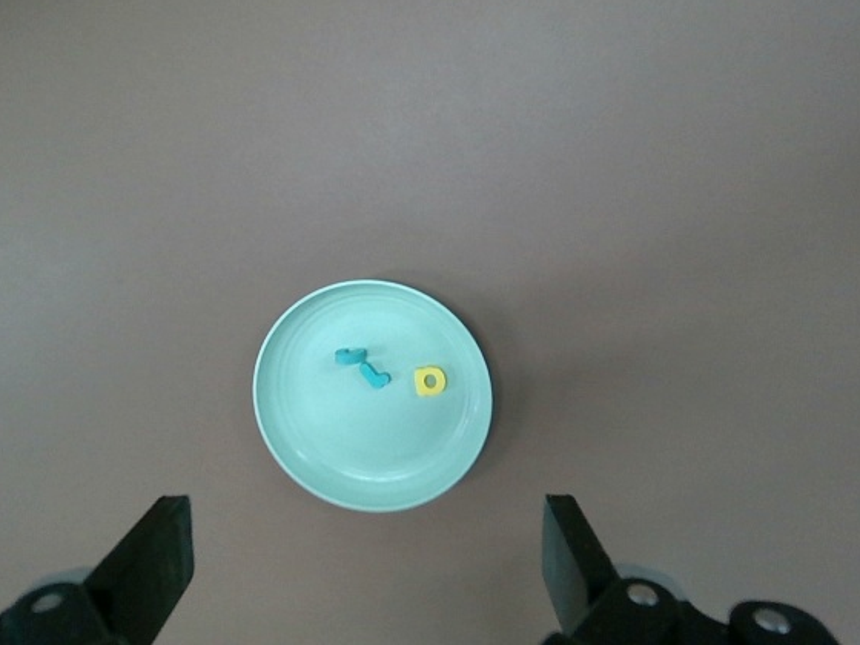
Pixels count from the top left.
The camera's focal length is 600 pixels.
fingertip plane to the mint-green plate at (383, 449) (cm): 33.6
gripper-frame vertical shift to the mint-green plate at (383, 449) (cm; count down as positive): 10.9
